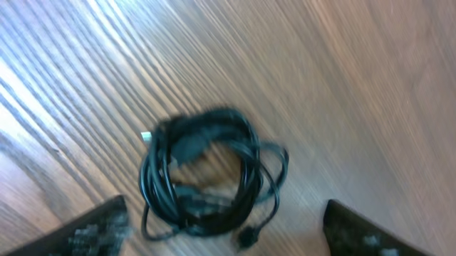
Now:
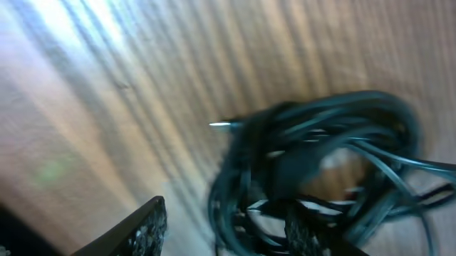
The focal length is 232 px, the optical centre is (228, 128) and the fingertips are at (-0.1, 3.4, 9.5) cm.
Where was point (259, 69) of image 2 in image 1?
[143, 118]
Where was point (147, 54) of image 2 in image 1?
[70, 126]
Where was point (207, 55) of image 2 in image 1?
[109, 119]
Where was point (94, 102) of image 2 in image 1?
[32, 167]
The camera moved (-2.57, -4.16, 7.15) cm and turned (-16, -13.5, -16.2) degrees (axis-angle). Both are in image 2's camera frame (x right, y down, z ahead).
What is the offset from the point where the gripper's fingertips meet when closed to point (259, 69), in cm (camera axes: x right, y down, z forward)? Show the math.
Same point in image 1: (143, 118)
Lens distortion: small
With the camera's turn undone = (143, 118) rotated by (16, 13.5, 16.2) degrees = (213, 37)
Disparity in x = 213 - 259 = -46 px
Pixels from centre = 213 - 228 = -15 px
Depth = (focal length · move right - pixels from centre · move ahead) / disparity = (232 · (-2.57) - (-15) · 7.15) / (-46) = (-596.24 - (-107.25)) / (-46) = -488.99 / (-46) = 10.6 cm
Right of the camera = (x - centre x) · depth / focal length = (259 - 228) · 10.6 / 232 = 1.4 cm
Down from the camera = (y - centre y) · depth / focal length = (69 - 128) · 10.6 / 232 = -2.7 cm
Offset = (right, down, depth) - fingertips = (1.4, -2.7, 10.6) - (-0.1, 3.4, 9.5) = (1.5, -6.1, 1.1) cm
Between the fingers? no
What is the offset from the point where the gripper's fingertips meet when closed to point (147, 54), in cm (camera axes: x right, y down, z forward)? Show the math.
Same point in image 1: (70, 126)
Lens distortion: small
With the camera's turn undone = (70, 126) rotated by (16, 13.5, 16.2) degrees = (148, 29)
Disparity in y = 29 - 54 = -25 px
Pixels from centre = 29 - 128 = -99 px
Depth = (focal length · move down - pixels from centre · move ahead) / disparity = (232 · (-4.16) - (-99) · 7.15) / (-25) = (-965.12 - (-707.85)) / (-25) = -257.27 / (-25) = 10.3 cm
Right of the camera = (x - centre x) · depth / focal length = (147 - 228) · 10.3 / 232 = -3.6 cm
Down from the camera = (y - centre y) · depth / focal length = (54 - 128) · 10.3 / 232 = -3.3 cm
Offset = (right, down, depth) - fingertips = (-3.6, -3.3, 10.3) - (-0.1, 3.4, 9.5) = (-3.5, -6.7, 0.8) cm
Between the fingers? no
